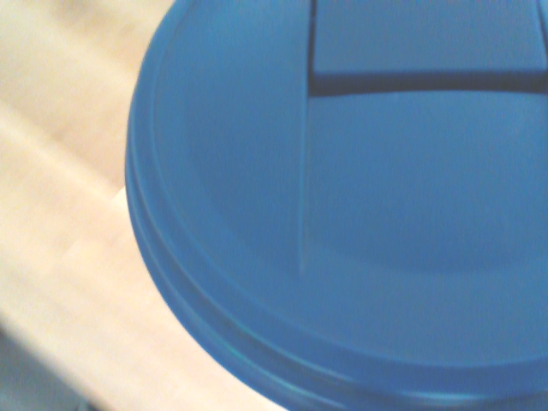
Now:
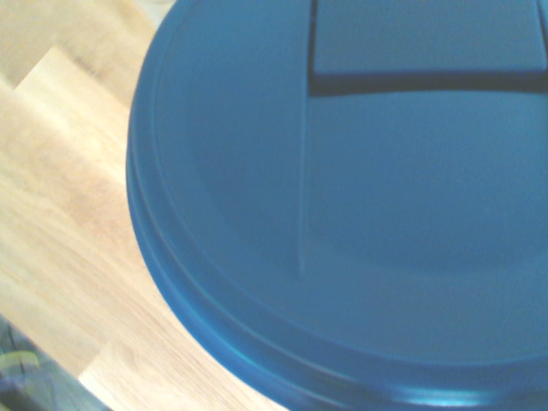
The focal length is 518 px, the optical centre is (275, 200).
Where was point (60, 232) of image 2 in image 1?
[160, 323]
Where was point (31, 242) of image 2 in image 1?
[131, 334]
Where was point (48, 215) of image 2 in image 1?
[149, 305]
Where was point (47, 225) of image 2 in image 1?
[148, 316]
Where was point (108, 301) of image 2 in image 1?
[207, 396]
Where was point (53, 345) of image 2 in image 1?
out of view
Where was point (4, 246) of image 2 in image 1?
[104, 338]
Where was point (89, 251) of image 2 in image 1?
[189, 342]
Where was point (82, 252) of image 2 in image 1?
[182, 343]
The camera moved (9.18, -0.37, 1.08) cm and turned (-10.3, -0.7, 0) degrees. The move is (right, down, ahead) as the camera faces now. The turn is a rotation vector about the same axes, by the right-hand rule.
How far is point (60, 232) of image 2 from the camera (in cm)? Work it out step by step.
Match in image 1: (160, 323)
Lens distortion: small
Corrected for the turn = (160, 323) rotated by (10.3, 0.7, 0) degrees = (169, 227)
Parallax in x = 169 - 60 = 109 px
Pixels from centre = 169 - 275 = -106 px
Depth = (focal length * move right - pixels from centre * move ahead) / parallax = (518 * 9.18 - (-106) * 1.08) / 109 = (4755.24 - (-114.48)) / 109 = 4869.72 / 109 = 44.7 cm
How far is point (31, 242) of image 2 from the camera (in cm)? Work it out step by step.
Match in image 1: (131, 334)
Lens distortion: small
Corrected for the turn = (131, 334) rotated by (10.3, 0.7, 0) degrees = (142, 238)
Parallax in x = 142 - 31 = 111 px
Pixels from centre = 142 - 275 = -133 px
Depth = (focal length * move right - pixels from centre * move ahead) / parallax = (518 * 9.18 - (-133) * 1.08) / 111 = (4755.24 - (-143.64)) / 111 = 4898.88 / 111 = 44.1 cm
